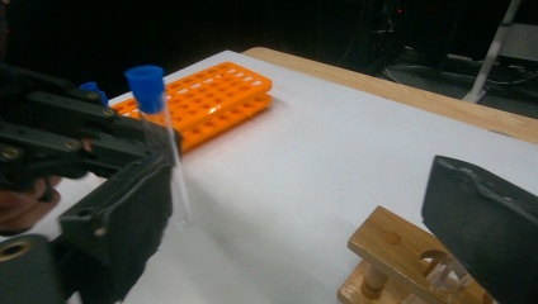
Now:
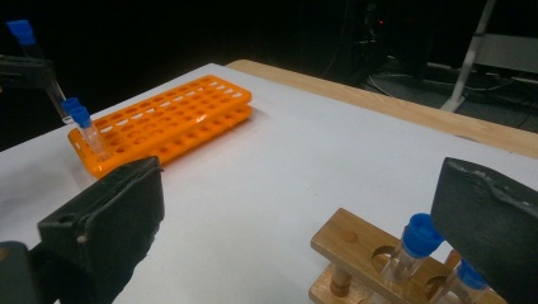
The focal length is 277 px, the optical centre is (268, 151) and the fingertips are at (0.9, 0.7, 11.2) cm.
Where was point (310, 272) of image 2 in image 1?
[338, 272]
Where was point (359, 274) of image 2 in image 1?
[404, 279]
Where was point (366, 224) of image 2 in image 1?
[409, 225]
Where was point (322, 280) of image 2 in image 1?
[352, 281]
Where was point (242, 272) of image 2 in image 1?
[266, 269]
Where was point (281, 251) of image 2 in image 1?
[306, 248]
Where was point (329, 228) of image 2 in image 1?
[368, 228]
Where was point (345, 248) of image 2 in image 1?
[387, 251]
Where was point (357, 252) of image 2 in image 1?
[400, 256]
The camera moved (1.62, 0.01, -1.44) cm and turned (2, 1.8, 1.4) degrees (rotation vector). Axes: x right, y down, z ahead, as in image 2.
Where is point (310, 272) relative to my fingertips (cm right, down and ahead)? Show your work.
Match in image 1: (338, 272)
Lens distortion: small
Without the rotation = (338, 272) rotated by (-2, -1.8, -1.4) degrees = (333, 281)
Parallax in x = 333 - 310 = 23 px
Pixels from centre = 333 - 268 = 65 px
Depth = (focal length * move right - pixels from centre * move ahead) / parallax = (277 * 1.62 - 65 * (-1.44)) / 23 = (448.74 - (-93.6)) / 23 = 542.34 / 23 = 23.6 cm
Right of the camera = (x - centre x) * depth / focal length = (310 - 268) * 23.6 / 277 = 3.6 cm
Down from the camera = (y - centre y) * depth / focal length = (272 - 151) * 23.6 / 277 = 10.3 cm
From the fingertips = (right, down, depth) - fingertips = (3.6, 10.3, 23.6) - (0.9, 0.7, 11.2) = (2.7, 9.6, 12.4) cm
Between the fingers? no
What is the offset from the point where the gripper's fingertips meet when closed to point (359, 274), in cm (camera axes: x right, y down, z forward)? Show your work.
Match in image 1: (404, 279)
Lens distortion: small
Without the rotation = (404, 279) rotated by (-2, -1.8, -1.4) degrees = (399, 286)
Parallax in x = 399 - 359 = 40 px
Pixels from centre = 399 - 268 = 131 px
Depth = (focal length * move right - pixels from centre * move ahead) / parallax = (277 * 1.62 - 131 * (-1.44)) / 40 = (448.74 - (-188.64)) / 40 = 637.38 / 40 = 15.9 cm
Right of the camera = (x - centre x) * depth / focal length = (359 - 268) * 15.9 / 277 = 5.2 cm
Down from the camera = (y - centre y) * depth / focal length = (274 - 151) * 15.9 / 277 = 7.1 cm
From the fingertips = (right, down, depth) - fingertips = (5.2, 7.1, 15.9) - (0.9, 0.7, 11.2) = (4.3, 6.4, 4.7) cm
Between the fingers? no
